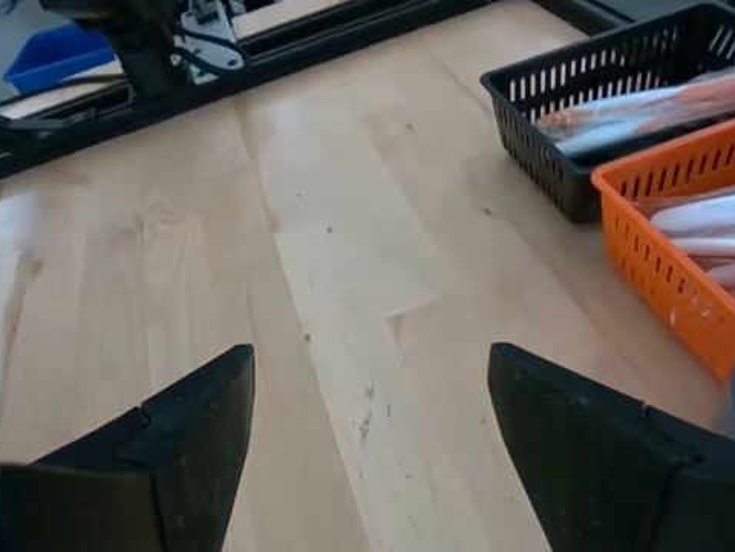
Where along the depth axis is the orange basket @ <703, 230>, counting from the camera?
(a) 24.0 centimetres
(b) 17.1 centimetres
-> a
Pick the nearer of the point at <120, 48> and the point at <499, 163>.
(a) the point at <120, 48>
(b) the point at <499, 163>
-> b
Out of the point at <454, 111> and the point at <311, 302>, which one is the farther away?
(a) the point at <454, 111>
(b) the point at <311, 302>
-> a
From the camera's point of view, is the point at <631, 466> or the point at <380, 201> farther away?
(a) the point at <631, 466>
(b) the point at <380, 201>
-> b
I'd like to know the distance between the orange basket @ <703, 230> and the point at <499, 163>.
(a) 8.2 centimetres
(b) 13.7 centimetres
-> b
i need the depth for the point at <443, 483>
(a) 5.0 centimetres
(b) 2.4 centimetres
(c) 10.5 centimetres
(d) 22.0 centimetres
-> d
